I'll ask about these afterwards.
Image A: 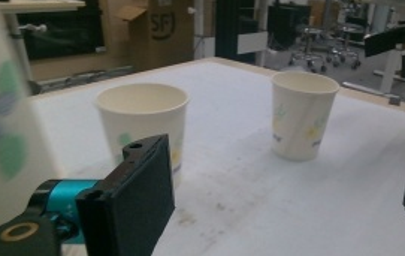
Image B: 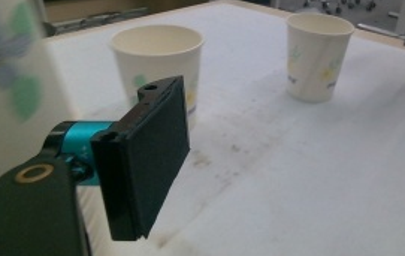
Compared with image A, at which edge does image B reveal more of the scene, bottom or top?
Bottom.
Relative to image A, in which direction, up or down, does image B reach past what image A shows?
Down.
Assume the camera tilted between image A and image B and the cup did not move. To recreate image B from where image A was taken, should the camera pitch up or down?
Down.
